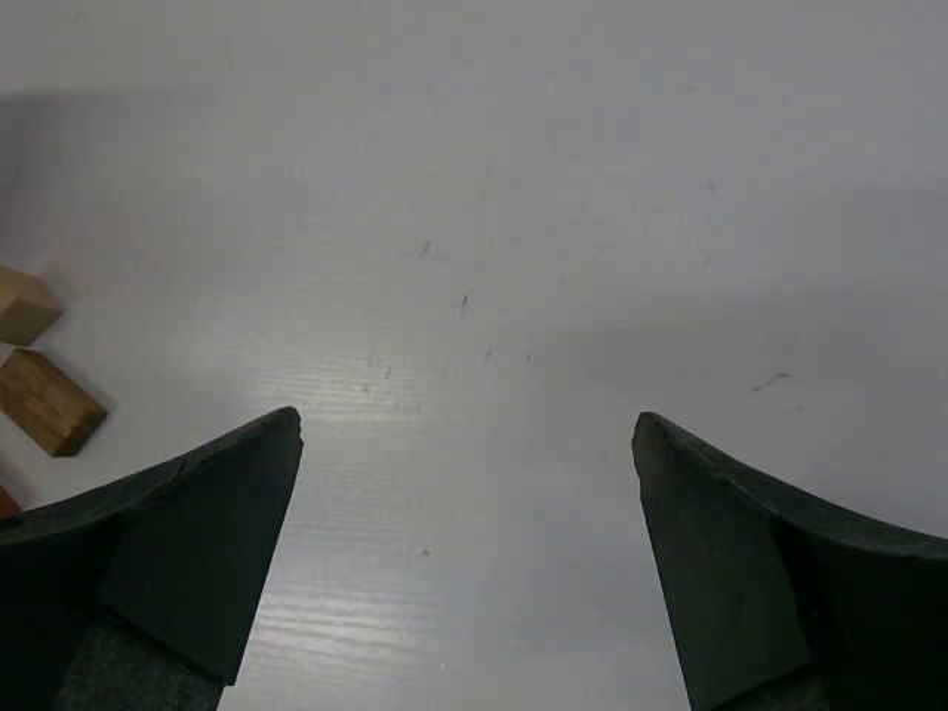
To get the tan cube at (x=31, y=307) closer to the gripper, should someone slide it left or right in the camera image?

right

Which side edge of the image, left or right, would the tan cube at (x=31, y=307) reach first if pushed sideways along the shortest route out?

left

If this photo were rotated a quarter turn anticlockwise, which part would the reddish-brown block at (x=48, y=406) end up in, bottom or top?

bottom

